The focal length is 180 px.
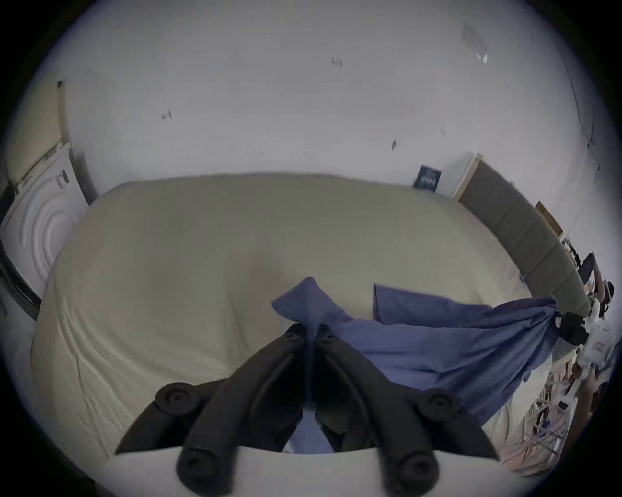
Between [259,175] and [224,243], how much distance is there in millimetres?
381

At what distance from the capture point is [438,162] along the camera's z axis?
0.799 metres

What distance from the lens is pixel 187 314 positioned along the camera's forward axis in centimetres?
28.0

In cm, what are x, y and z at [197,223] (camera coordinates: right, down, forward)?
(-31.7, -7.1, 44.4)

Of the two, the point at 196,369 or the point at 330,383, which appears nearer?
the point at 330,383

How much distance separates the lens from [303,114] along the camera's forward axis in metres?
0.582

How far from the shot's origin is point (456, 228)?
64.9 cm

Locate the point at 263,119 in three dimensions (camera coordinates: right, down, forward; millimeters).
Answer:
(-182, -495, 570)

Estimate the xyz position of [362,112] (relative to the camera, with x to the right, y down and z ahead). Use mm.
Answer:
(210, -561, 595)

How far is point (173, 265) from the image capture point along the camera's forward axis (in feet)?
1.123

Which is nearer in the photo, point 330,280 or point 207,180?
point 330,280

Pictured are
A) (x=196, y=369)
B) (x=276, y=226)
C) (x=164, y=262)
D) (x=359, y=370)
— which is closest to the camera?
(x=359, y=370)

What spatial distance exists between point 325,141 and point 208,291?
69.3 cm

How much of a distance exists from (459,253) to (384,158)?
0.544 meters

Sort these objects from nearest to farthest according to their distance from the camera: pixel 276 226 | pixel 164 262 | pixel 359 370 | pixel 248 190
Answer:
pixel 359 370
pixel 164 262
pixel 276 226
pixel 248 190

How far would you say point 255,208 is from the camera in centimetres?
52.5

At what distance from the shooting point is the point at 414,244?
523mm

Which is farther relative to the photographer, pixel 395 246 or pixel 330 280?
pixel 395 246

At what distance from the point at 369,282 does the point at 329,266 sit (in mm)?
100

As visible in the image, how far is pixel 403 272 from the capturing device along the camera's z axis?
437 millimetres

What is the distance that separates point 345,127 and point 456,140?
68.1cm

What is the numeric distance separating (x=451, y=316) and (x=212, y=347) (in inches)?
20.69

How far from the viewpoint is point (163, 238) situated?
38.7 cm
